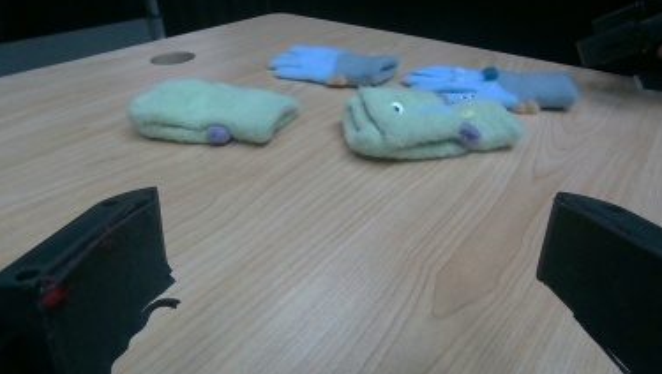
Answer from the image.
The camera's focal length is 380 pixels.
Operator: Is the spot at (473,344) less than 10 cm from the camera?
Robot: No
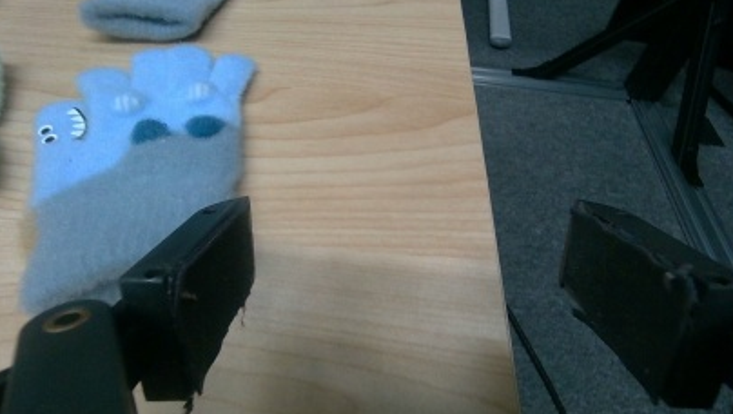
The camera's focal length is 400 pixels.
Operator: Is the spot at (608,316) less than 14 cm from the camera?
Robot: Yes
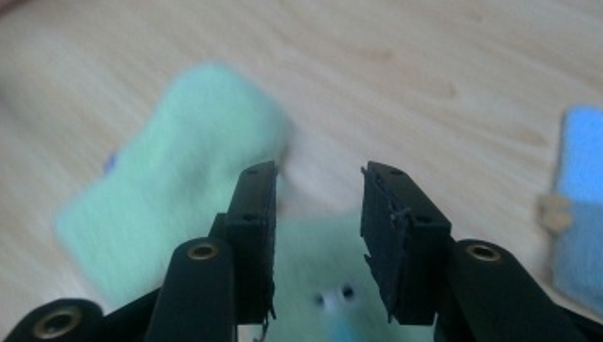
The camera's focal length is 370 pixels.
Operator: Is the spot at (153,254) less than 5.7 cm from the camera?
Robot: No
